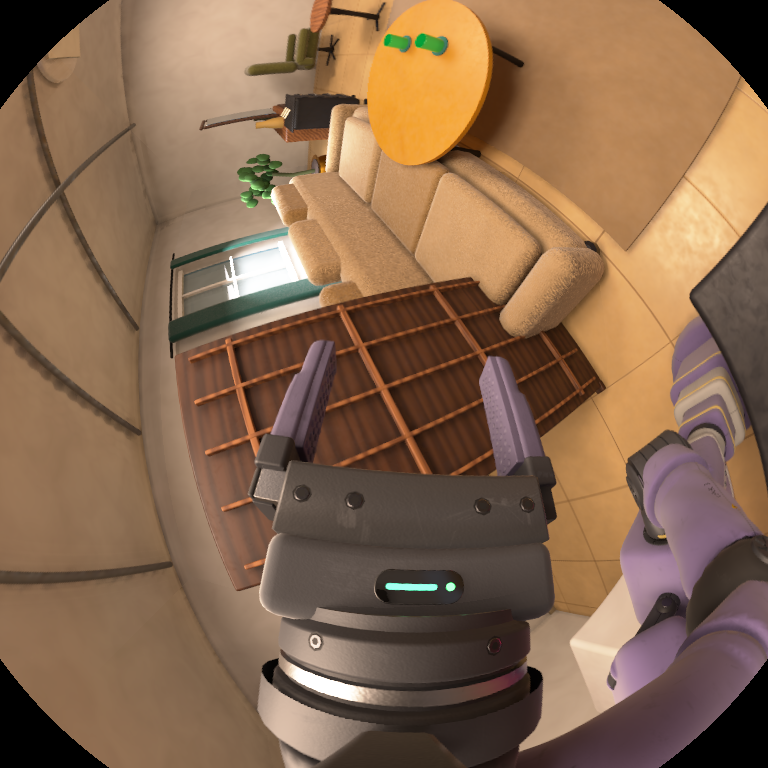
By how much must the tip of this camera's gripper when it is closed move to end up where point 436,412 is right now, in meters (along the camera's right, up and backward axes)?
(0.169, -0.109, -0.838)

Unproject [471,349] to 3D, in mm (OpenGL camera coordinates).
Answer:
(361, 142, -1131)

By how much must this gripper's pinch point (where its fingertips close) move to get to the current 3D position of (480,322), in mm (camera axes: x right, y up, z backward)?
(424, 268, -1088)

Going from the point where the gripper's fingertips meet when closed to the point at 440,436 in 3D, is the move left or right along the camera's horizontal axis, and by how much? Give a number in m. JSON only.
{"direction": "right", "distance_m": 0.176}

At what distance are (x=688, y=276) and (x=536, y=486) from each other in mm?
1441

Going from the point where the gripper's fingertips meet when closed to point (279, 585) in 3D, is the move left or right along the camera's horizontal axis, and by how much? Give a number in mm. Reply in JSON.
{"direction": "left", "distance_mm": 34}

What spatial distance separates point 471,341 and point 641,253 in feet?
3.125

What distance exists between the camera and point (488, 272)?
1250 millimetres

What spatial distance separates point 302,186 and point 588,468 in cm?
320.7

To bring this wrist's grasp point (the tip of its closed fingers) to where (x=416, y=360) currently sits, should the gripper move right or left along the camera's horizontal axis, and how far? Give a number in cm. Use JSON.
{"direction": "right", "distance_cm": 10.8}

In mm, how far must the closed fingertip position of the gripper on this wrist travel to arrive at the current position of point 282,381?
860

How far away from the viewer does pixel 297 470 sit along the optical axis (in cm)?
6.8

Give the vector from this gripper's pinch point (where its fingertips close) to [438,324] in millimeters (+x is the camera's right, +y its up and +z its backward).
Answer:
(209, 232, -997)

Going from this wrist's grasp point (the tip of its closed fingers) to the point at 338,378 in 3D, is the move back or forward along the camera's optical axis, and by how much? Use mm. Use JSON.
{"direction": "forward", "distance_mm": 829}

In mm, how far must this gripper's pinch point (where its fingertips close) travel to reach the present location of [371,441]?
775

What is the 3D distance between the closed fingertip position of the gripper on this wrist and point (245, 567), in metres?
0.807

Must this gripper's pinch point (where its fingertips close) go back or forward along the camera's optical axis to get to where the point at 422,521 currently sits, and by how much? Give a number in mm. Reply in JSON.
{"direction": "back", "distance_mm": 69}

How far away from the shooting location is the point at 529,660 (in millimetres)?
1396

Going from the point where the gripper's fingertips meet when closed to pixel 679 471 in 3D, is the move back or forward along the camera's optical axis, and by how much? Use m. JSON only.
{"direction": "forward", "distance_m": 0.037}

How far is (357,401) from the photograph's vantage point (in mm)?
926
